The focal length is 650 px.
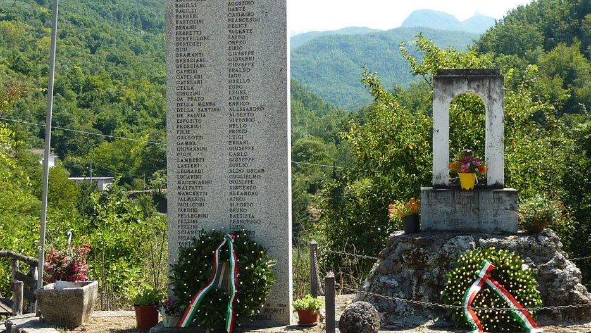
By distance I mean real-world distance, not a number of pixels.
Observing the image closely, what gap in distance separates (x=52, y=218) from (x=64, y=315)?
9.99 m

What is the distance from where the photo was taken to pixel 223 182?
340 inches

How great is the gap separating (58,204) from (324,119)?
42130 mm

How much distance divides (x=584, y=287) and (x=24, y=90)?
23.0 meters

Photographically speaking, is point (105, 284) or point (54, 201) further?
point (54, 201)

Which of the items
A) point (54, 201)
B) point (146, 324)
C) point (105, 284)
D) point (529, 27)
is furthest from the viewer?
point (529, 27)

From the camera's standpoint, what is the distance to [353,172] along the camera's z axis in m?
18.0

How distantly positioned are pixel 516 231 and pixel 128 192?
39548 mm

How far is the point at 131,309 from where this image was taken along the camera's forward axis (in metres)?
11.1

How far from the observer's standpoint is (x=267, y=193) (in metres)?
8.55

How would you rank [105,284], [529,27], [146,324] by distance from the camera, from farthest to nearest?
1. [529,27]
2. [105,284]
3. [146,324]

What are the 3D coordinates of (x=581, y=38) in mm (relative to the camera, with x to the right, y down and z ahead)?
(24067, -10741, 54604)

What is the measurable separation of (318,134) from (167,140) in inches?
2491

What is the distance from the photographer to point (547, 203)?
9158 mm

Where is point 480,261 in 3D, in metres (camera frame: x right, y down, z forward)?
(2.37, 1.21, 8.33)

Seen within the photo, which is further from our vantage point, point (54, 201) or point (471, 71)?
point (54, 201)

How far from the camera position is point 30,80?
49.4 m

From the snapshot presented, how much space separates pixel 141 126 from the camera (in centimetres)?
5648

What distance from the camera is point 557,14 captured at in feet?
190

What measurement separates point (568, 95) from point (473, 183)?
733 inches

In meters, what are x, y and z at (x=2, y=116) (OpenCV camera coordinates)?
(-21.46, -3.64, 47.93)

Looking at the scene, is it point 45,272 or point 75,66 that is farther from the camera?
point 75,66

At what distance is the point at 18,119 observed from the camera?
4848 centimetres
